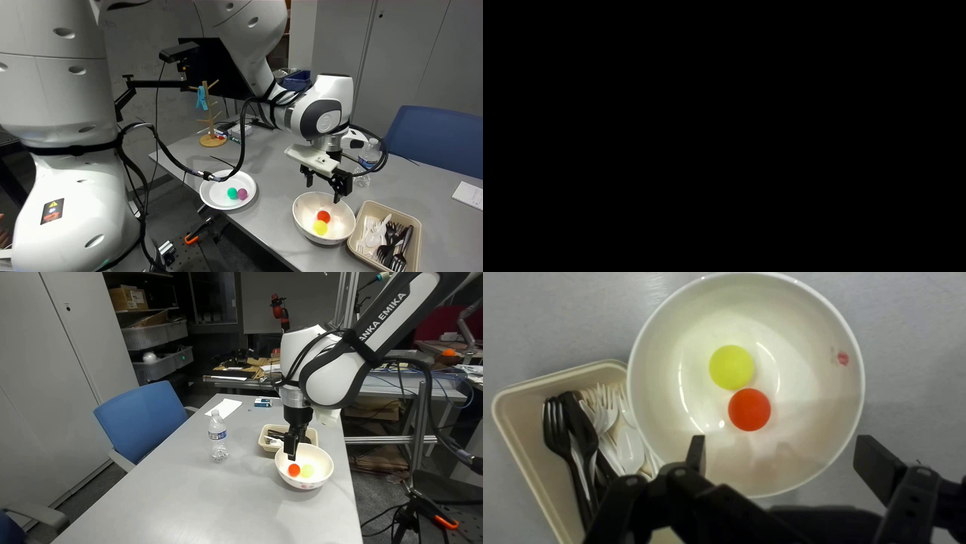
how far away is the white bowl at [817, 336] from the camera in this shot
Maybe 0.218 metres.
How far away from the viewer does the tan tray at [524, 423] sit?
It's roughly 0.286 metres from the lens.
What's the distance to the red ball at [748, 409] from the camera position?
0.270 metres from the camera.
